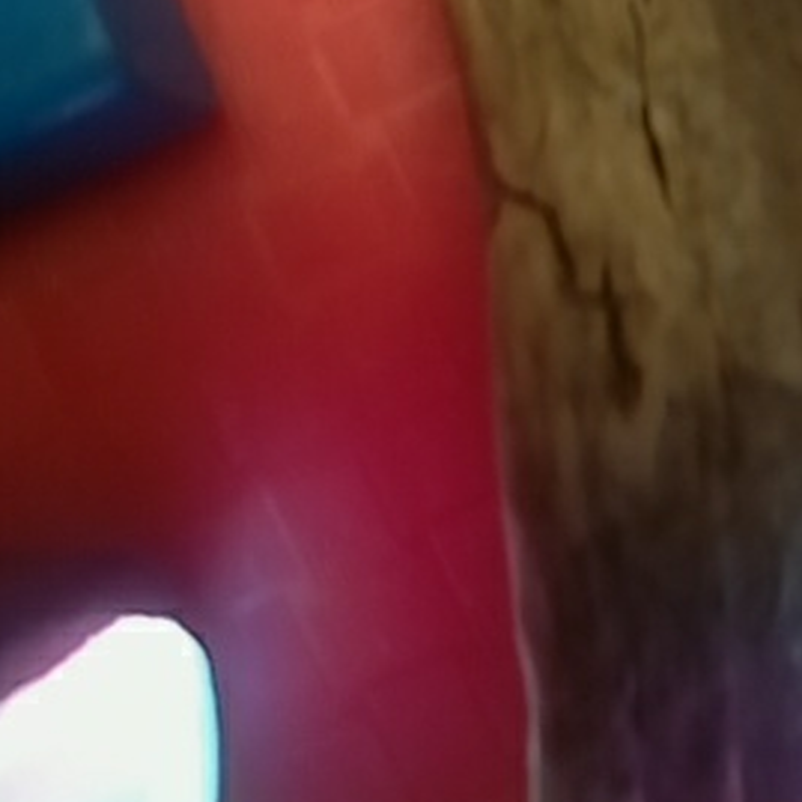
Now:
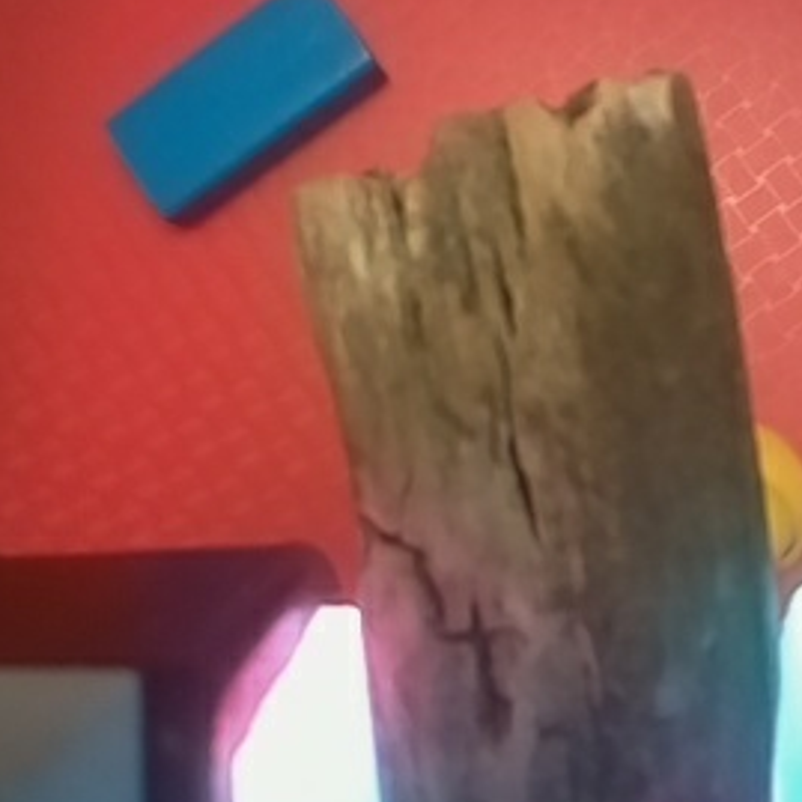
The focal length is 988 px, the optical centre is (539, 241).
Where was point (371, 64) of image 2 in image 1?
[118, 78]
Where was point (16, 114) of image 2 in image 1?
out of view
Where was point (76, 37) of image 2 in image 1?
out of view
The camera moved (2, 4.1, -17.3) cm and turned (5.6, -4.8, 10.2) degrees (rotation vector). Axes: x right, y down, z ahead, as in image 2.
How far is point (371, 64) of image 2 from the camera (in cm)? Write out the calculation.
Match in image 1: (118, 78)
Lens distortion: small
Without the rotation = (118, 78) rotated by (-5.6, 4.8, -10.2) degrees = (202, 246)
Shift in y = 246 - 64 = 182 px
Pixels from centre = 246 - 241 = 5 px
Depth = (focal length · move down - pixels from centre · move ahead) / shift = (988 · 4.1 - 5 · (-17.3)) / 182 = (4050.8 - (-86.5)) / 182 = 4137.3 / 182 = 22.7 cm
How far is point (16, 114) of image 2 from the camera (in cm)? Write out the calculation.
Match in image 1: out of view, so can't triangulate
Estimated depth ≈ 24.1 cm
